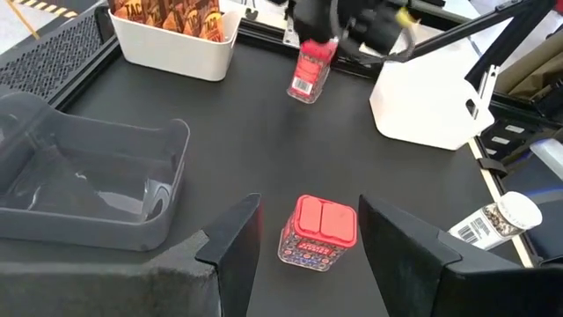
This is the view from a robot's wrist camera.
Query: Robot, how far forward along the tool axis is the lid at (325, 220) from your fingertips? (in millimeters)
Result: Around 158mm forward.
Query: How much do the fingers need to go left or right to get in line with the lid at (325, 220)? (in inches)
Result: From here, 1.3in to the right.
